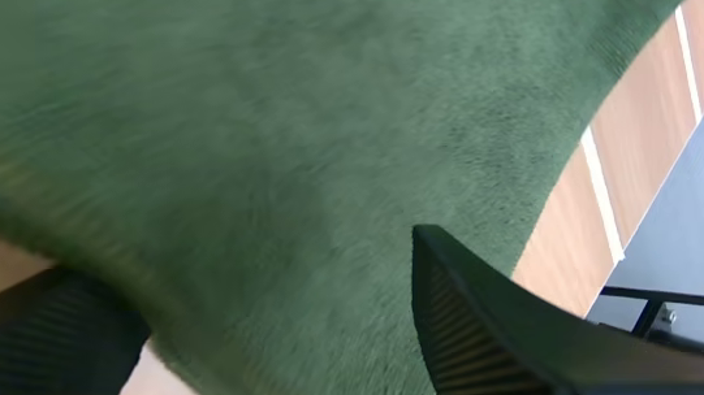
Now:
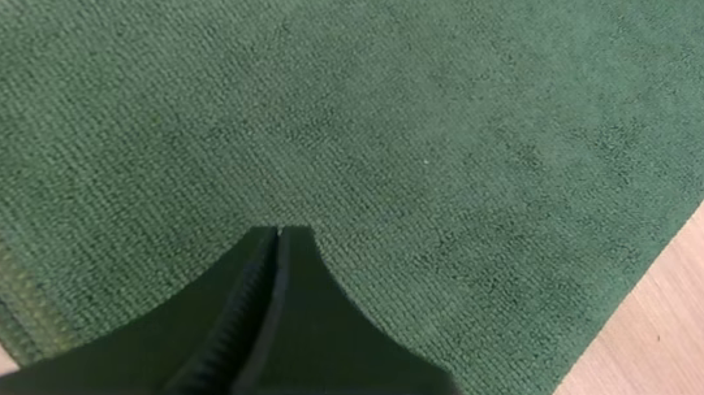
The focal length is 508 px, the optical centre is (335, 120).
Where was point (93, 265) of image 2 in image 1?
moved
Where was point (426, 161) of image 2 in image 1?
moved
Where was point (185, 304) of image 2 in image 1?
on the gripper
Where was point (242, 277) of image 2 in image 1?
on the gripper
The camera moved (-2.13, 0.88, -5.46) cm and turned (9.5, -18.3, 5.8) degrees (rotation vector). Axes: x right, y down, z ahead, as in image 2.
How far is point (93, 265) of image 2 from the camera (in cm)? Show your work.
In image 1: it moved, so can't triangulate
Depth by eye ~ 13.8 cm
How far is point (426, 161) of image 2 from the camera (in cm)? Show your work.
In image 1: it moved, so can't triangulate
Depth by eye ~ 18.3 cm
